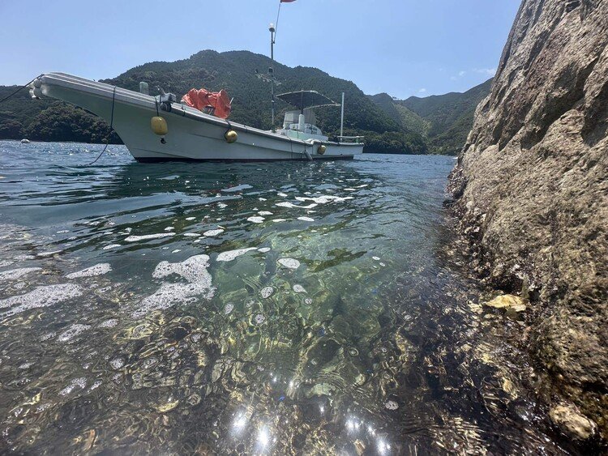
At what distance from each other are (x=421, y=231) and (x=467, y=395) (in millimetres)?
3607

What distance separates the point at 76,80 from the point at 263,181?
9.21 m

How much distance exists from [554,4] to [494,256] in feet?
20.0

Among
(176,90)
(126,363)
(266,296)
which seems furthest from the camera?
(176,90)

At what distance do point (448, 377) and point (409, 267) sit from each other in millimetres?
1725

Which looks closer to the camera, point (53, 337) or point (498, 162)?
point (53, 337)

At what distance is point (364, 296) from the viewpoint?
277 centimetres

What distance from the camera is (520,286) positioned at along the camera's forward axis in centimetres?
248

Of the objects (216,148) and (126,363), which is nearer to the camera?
(126,363)

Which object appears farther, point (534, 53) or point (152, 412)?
point (534, 53)

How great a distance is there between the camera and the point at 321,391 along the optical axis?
66.5 inches

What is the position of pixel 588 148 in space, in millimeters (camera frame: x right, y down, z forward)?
(2637, -737, 2312)

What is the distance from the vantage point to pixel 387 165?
81.1 ft

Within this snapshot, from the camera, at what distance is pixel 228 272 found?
320 cm

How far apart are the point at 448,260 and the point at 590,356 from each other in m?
2.27

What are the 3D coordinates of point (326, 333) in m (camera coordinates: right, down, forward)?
(0.20, 0.94, 2.23)

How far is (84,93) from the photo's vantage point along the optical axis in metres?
10.9

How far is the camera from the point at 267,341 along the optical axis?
2123mm

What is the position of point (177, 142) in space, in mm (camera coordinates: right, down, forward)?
(-7259, -4870, 14258)

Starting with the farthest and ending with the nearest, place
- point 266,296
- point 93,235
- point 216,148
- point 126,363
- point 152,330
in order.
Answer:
point 216,148, point 93,235, point 266,296, point 152,330, point 126,363

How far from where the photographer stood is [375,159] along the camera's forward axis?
124 ft

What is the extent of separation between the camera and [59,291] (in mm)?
2621

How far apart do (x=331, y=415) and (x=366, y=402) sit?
243mm
